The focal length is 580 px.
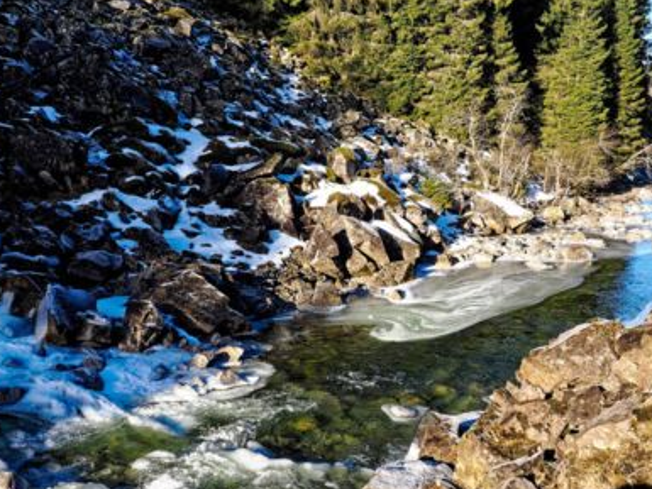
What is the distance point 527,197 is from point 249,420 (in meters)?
29.0

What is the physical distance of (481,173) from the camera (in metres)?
33.6

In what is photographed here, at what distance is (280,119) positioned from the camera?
27.4 meters

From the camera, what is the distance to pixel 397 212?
2273cm

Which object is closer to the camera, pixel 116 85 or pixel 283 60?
pixel 116 85

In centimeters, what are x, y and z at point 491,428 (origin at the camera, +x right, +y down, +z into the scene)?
(191, 215, 702)

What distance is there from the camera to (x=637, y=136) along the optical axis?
45.2 m

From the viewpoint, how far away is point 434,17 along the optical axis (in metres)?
38.4

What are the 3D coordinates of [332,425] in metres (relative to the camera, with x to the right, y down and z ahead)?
(0.09, 3.08, 9.94)

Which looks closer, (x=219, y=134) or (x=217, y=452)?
(x=217, y=452)

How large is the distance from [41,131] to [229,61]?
13826 millimetres

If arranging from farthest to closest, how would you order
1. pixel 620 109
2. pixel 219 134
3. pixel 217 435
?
pixel 620 109 > pixel 219 134 > pixel 217 435

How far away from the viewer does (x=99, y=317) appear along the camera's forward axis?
488 inches

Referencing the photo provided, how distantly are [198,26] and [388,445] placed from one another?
2746 cm

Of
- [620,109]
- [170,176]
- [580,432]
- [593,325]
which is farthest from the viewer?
[620,109]

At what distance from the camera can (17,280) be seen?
1215cm

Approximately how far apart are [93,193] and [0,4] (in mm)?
12240

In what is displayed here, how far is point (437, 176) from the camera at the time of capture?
102ft

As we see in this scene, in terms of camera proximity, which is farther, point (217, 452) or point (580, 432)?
point (217, 452)

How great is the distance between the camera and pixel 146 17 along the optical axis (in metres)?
28.1

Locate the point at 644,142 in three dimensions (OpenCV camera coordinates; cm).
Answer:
(2366, -765, 4570)

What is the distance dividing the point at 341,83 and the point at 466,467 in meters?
33.4

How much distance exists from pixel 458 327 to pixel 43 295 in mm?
10286
